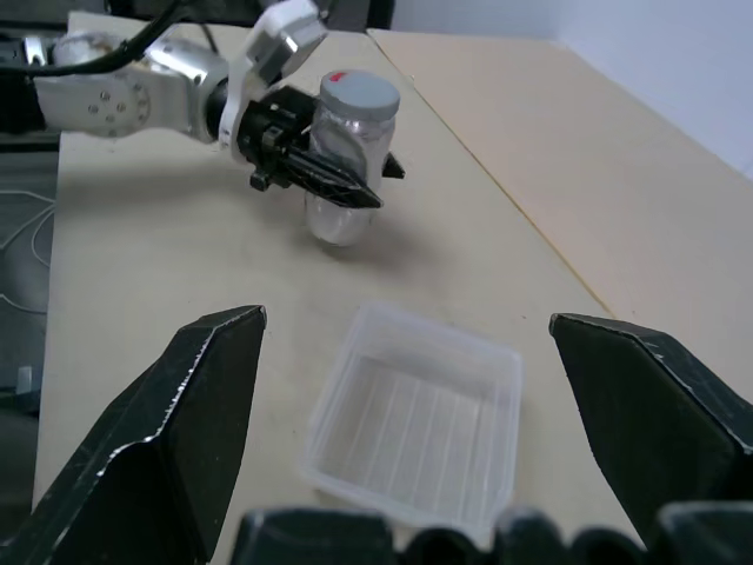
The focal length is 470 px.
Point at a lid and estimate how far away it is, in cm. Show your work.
Location: (357, 94)
Edges: (320, 92), (398, 98)
Apparent size = sqrt((398 - 320)**2 + (98 - 92)**2) = 78 px
True size ~ 5.1 cm
Distance from the camera = focal length * true size / apparent size = 470 * 5.1 / 78 = 30.7 cm
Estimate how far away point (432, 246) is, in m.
0.41
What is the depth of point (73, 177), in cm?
37.7
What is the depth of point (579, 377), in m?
0.09
